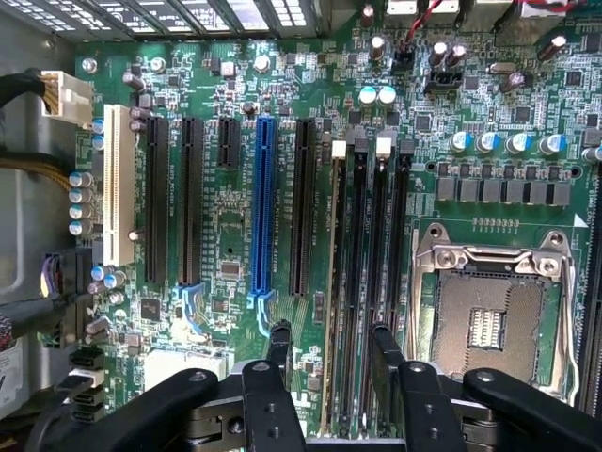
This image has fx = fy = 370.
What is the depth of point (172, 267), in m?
0.210
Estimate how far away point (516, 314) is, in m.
0.182
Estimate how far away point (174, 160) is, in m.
0.205
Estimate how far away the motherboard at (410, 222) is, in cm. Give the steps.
True size ≈ 26.8 cm
Endpoints: (81, 215), (592, 226)
Size in the image = sqrt((592 - 81)^2 + (226 - 215)^2) = 511 px
Depth = focal length * true size / size in the image = 370 * 26.8 / 511 = 19.4 cm
